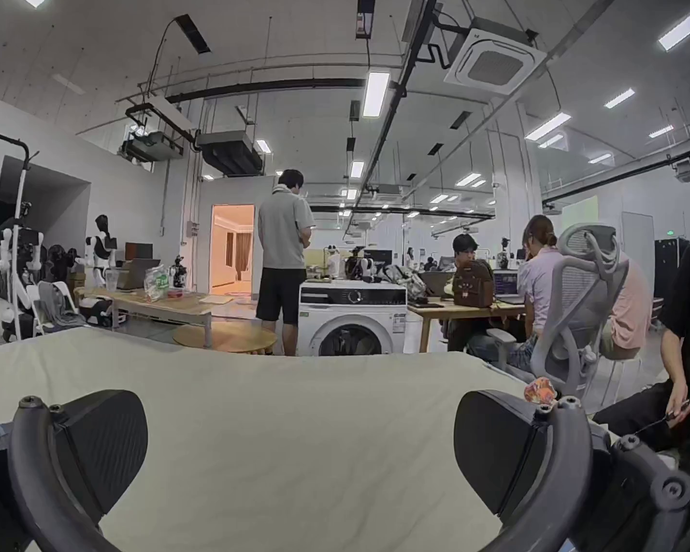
Q: Estimate how far from the lens the spot at pixel (288,128) is. (Unit: feet)
A: 23.0 ft
Q: What's the front-to-back distance from the spot at pixel (311,219) to the spot at pixel (521,143), relative to the camera in feet?
A: 11.2 ft
Q: The spot at pixel (432,481) to the spot at pixel (255,377), how far in feet?
A: 2.2 ft
Q: Give me the depth of the spot at pixel (87,183). (Unit: feet)
A: 10.3 ft
Q: Give the depth of the spot at pixel (255,377) relative to the camera. (Unit: feet)
A: 2.9 ft
